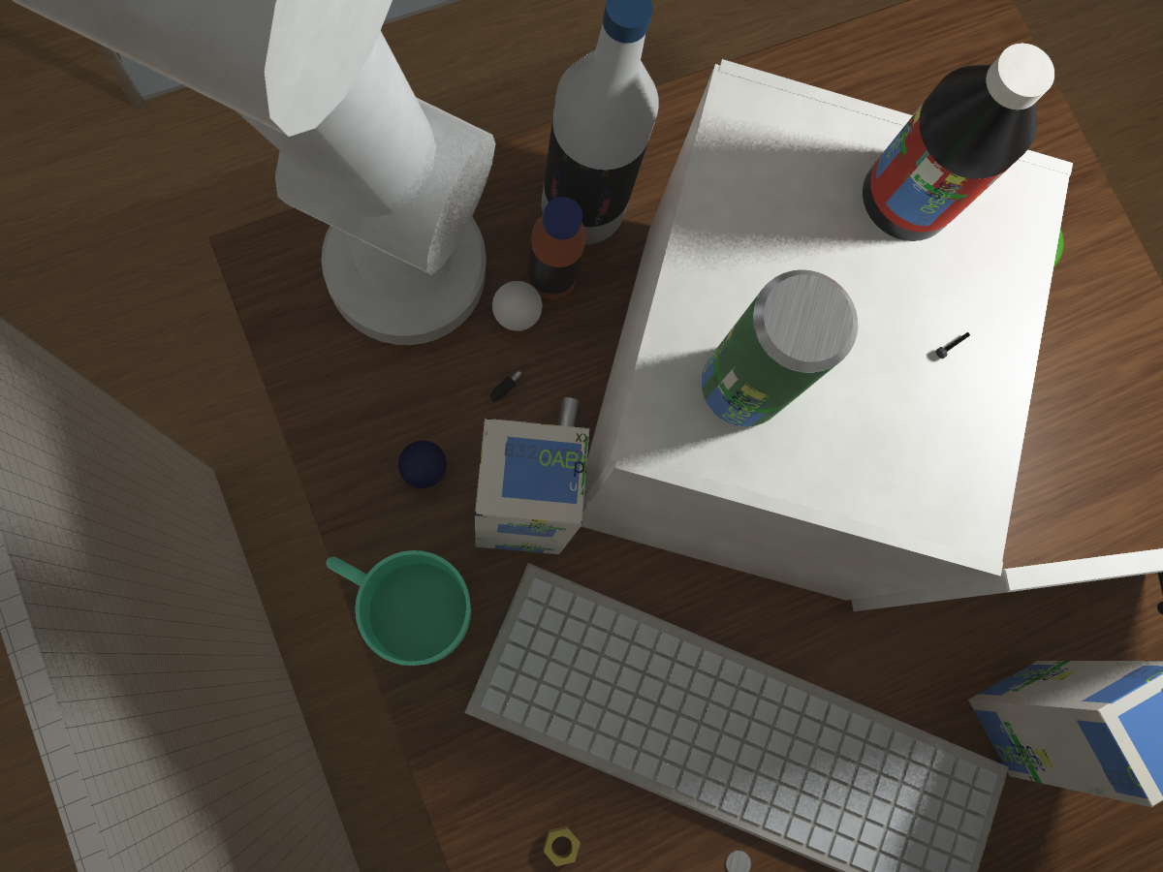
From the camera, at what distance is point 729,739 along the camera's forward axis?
33.96 inches

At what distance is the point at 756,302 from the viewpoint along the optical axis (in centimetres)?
52.5

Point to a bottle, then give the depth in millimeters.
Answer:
(556,248), 839 millimeters

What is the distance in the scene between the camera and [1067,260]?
3.277 ft

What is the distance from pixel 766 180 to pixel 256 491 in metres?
1.212

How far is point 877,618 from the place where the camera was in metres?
0.912

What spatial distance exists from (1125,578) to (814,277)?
588 millimetres

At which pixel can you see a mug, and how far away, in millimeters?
(410, 607), 873 millimeters

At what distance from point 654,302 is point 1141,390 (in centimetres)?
56.9

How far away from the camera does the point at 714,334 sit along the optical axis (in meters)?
0.658

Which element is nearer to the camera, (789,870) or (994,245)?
(994,245)

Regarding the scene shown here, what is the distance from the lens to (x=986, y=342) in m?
0.674

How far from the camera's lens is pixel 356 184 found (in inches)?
24.22

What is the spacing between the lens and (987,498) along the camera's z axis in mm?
653

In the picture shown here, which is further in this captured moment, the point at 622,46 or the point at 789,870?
the point at 789,870

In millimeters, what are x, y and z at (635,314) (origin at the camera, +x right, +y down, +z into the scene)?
(41, -92, 808)

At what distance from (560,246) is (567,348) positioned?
0.122m

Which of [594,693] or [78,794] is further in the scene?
[594,693]

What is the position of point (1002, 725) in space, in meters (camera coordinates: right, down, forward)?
(0.341, 0.234, 0.863)
